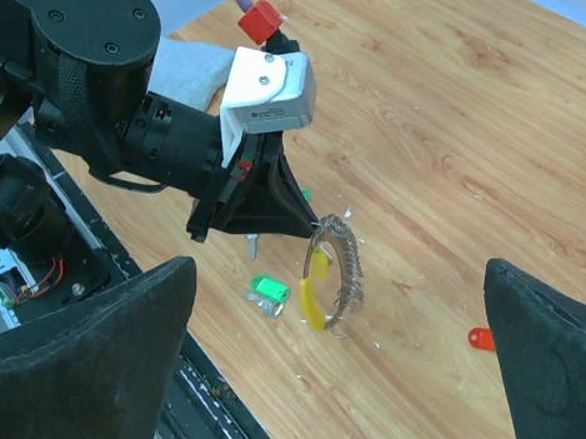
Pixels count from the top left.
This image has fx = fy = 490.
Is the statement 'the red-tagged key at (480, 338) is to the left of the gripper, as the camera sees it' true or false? False
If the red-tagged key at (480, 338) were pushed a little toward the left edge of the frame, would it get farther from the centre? No
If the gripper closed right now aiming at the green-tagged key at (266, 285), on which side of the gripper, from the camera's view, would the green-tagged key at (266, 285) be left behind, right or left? Left
